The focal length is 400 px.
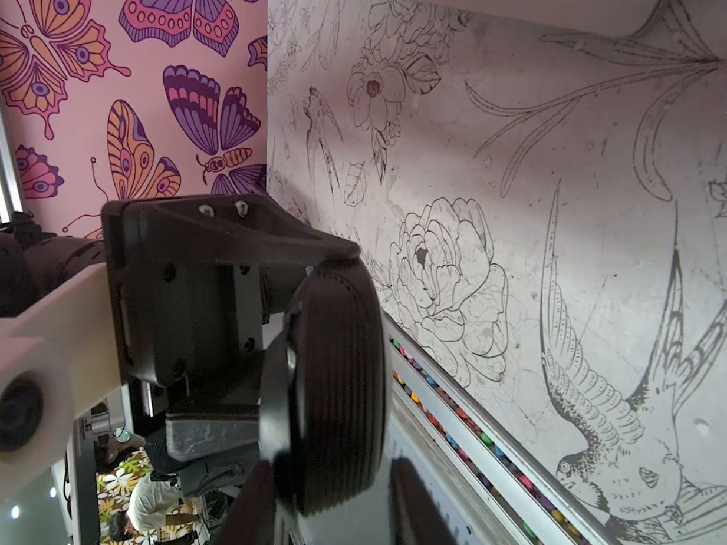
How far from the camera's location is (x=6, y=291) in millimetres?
169

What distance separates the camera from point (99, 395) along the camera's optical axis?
15.4 centimetres

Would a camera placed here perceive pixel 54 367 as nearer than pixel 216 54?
Yes

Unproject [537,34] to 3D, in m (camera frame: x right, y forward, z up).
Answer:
(0.095, 0.222, 0.123)

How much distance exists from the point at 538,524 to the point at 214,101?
2.299ft

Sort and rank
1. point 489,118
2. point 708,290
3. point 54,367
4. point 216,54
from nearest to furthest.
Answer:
point 54,367 < point 708,290 < point 489,118 < point 216,54

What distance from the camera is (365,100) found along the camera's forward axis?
0.379 m

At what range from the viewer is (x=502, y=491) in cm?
28.7

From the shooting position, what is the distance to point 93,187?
63.1 centimetres

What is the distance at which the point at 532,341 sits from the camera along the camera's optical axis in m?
0.253

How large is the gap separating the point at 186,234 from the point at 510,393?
0.735 feet

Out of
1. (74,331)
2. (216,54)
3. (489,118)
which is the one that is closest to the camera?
(74,331)

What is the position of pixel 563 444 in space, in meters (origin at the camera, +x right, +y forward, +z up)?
(0.114, 0.244, -0.092)

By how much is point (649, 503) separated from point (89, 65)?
773 millimetres

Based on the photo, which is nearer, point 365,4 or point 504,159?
point 504,159

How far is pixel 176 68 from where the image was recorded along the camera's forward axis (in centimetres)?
62.4

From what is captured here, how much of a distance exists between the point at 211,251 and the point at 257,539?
102 millimetres

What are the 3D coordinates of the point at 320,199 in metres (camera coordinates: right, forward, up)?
(-0.056, 0.495, 0.087)

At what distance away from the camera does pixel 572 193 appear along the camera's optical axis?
218mm

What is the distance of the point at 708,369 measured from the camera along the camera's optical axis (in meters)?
0.179

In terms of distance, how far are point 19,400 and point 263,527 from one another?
82 millimetres

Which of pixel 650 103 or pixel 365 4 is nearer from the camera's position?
pixel 650 103

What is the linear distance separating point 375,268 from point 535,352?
182 mm
